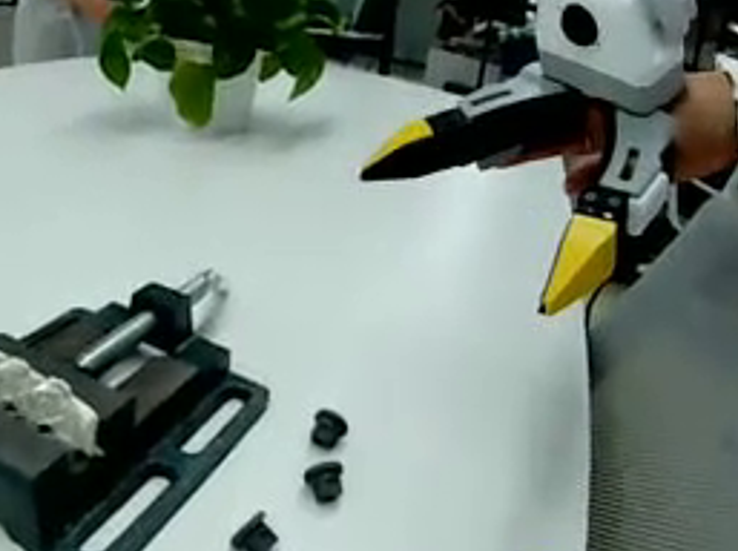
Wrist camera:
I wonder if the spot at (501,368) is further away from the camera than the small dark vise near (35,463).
Yes.
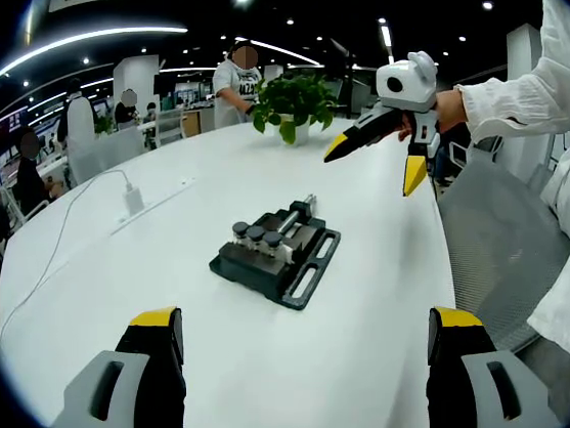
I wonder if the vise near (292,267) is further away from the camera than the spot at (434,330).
Yes.
